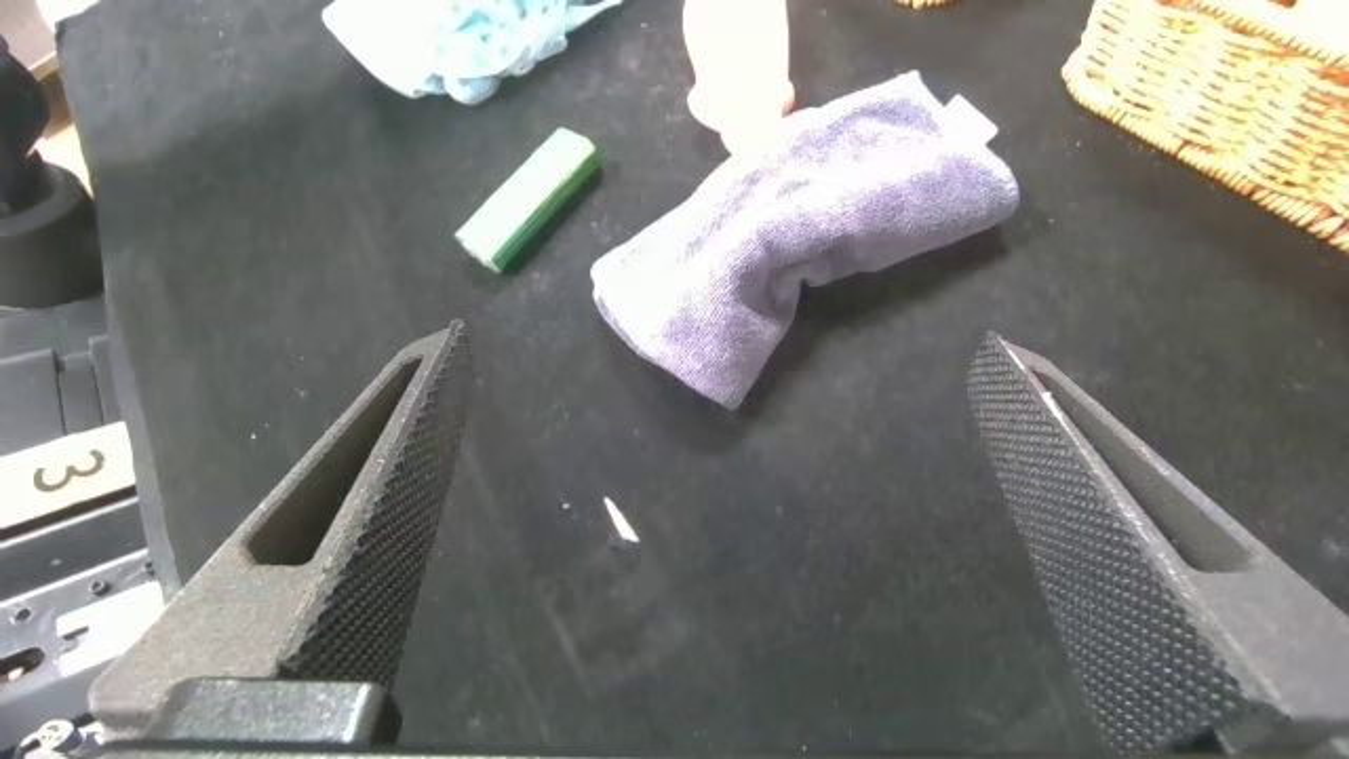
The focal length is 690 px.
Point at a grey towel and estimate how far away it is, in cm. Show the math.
Location: (873, 186)
Endpoints: (636, 350), (953, 129)
Apparent size = sqrt((953 - 636)**2 + (350 - 129)**2) = 386 px
Real size ~ 16.0 cm
Distance from the camera = focal length * real size / apparent size = 690 * 16.0 / 386 = 28.6 cm
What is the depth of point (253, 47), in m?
0.503
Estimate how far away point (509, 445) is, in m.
0.304
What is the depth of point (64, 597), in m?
0.381
